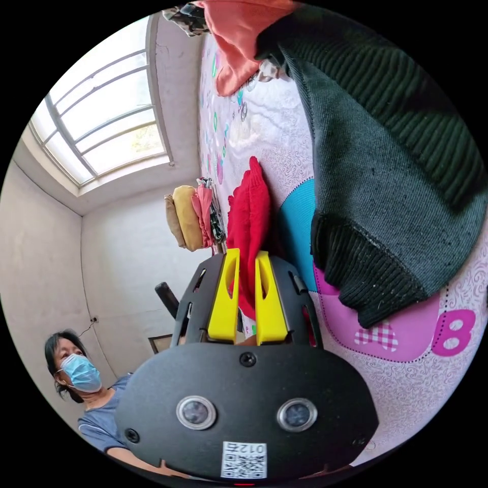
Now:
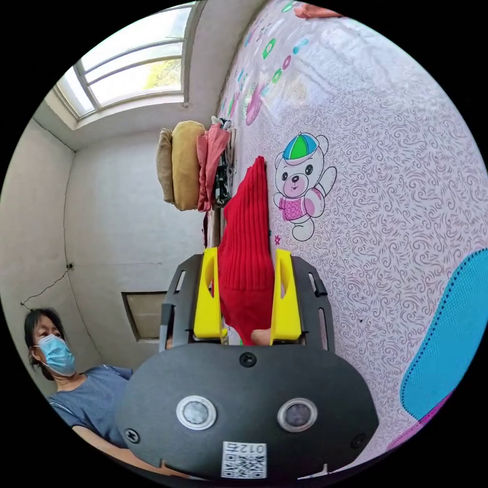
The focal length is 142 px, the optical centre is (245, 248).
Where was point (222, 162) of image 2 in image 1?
[212, 210]
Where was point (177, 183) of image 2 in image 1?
[185, 231]
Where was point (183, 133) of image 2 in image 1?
[180, 196]
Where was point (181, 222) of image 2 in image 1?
[192, 265]
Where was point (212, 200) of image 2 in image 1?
[212, 238]
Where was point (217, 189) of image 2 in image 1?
[214, 229]
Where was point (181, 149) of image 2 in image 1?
[182, 208]
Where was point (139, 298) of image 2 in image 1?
[165, 340]
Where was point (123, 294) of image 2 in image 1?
[150, 339]
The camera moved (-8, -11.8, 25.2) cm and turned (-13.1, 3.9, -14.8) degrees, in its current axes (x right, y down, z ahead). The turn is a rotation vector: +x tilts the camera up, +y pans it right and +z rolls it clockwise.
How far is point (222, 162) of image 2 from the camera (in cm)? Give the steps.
Same point in image 1: (212, 210)
Lens distortion: too large to triangulate
Depth by eye ≈ 59.6 cm
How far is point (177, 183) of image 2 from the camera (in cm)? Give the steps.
Same point in image 1: (185, 231)
Lens distortion: too large to triangulate
Depth by eye ≈ 62.0 cm
